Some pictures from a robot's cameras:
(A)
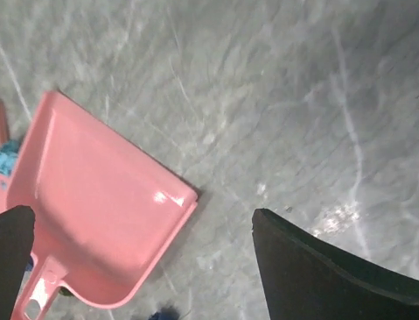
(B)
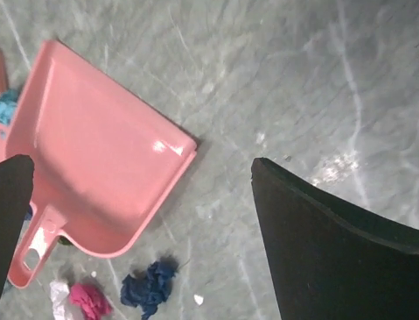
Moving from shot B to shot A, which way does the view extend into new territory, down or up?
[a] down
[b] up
b

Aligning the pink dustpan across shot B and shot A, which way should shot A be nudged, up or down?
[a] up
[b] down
a

